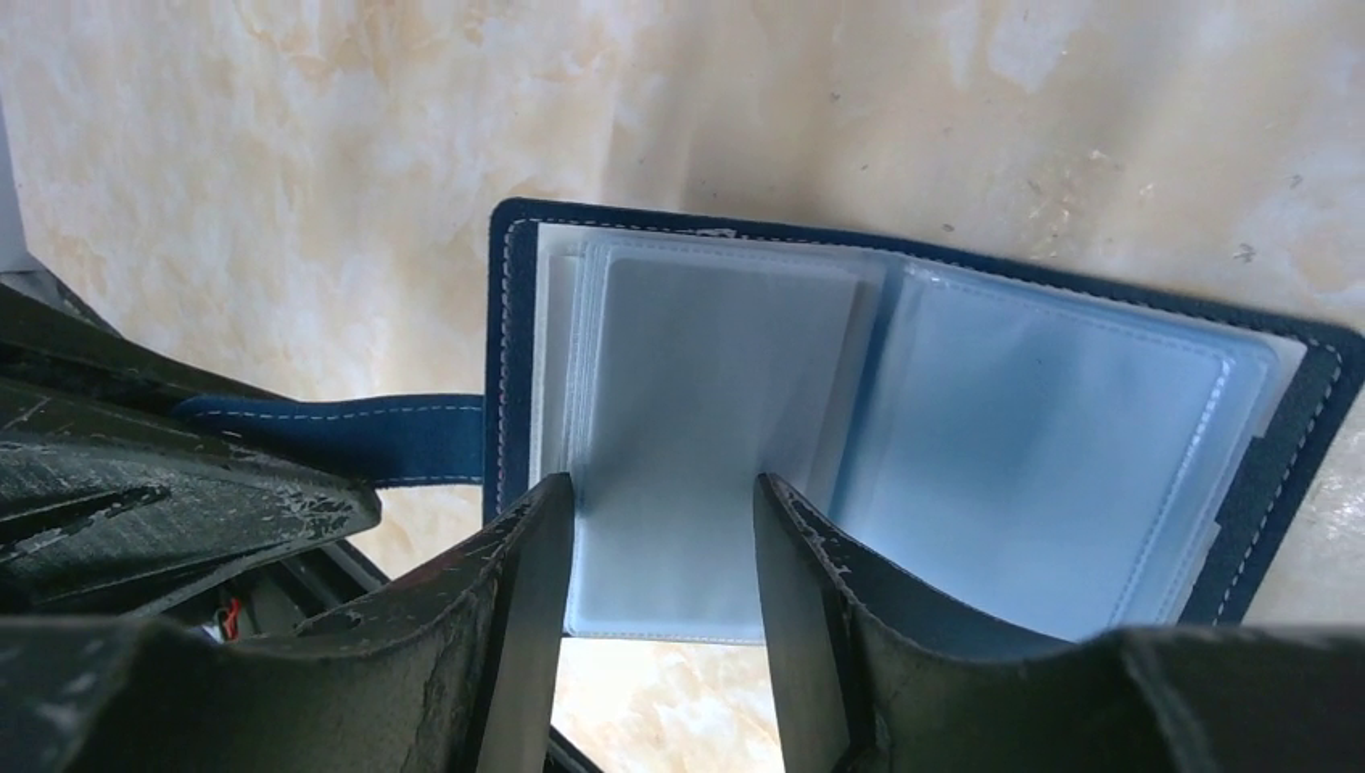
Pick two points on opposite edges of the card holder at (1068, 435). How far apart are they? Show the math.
True size ≈ 15.1 cm
Opposite edges: (490, 412), (1311, 477)
Size in the image = √((1311 − 490)² + (477 − 412)²) = 824 px
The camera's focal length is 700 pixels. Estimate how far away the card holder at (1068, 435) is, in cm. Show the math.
Depth = focal length × true size ÷ size in the image = 700 × 15.1 ÷ 824 = 12.8 cm
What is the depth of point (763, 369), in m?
0.147
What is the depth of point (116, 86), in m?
0.325
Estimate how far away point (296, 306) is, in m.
0.282
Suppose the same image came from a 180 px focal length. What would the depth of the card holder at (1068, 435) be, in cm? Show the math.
Depth = focal length × true size ÷ size in the image = 180 × 15.1 ÷ 824 = 3.3 cm
